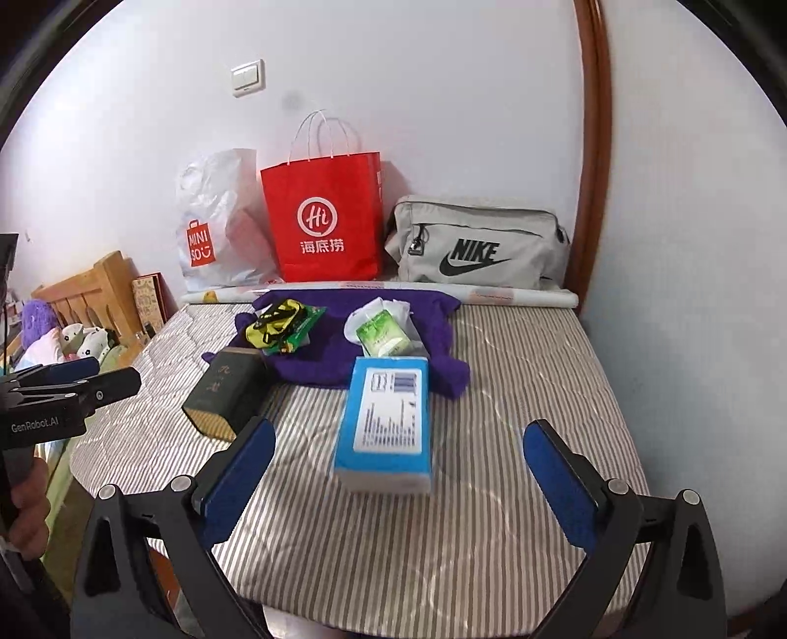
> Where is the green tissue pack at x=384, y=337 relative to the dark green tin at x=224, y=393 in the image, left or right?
Right.
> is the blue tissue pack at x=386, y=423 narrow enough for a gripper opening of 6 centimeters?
No.
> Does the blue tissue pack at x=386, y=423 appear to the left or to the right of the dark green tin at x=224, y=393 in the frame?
Right.
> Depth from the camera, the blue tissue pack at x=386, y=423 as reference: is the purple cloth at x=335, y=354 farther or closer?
Farther.
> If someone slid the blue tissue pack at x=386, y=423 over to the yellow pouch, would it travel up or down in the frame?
Up.
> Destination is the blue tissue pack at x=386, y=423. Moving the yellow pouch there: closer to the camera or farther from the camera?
Closer.
